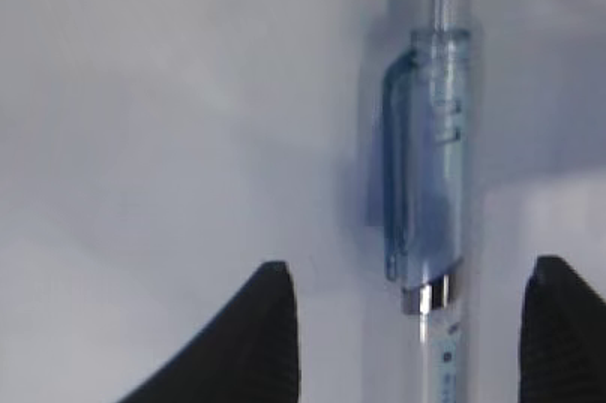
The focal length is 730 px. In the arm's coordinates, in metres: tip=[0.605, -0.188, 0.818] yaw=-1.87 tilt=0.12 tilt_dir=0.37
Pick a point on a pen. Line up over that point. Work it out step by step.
Pen: pixel (426, 90)
Where the gripper would land: (408, 235)
Error right in the picture ≈ 0.003 m
Error up in the picture ≈ 0.027 m
Picture right, in the arm's axes = (cos(yaw), sin(yaw)) = (cos(-1.87), sin(-1.87)) = (-0.295, -0.956)
Picture up, in the arm's axes = (-sin(yaw), cos(yaw)) = (0.956, -0.295)
Move = error right × picture right + error up × picture up = 0.003 × (-0.295, -0.956) + 0.027 × (0.956, -0.295) = (0.025, -0.011) m
New position = tip + move = (0.605, -0.188) + (0.025, -0.011) = (0.630, -0.199) m
Distance to move = √(0.025² + (-0.011)²) = 0.027 m
Lined up to begin with (within 0.02 m)? 0.027 ≥ 0.02, so no
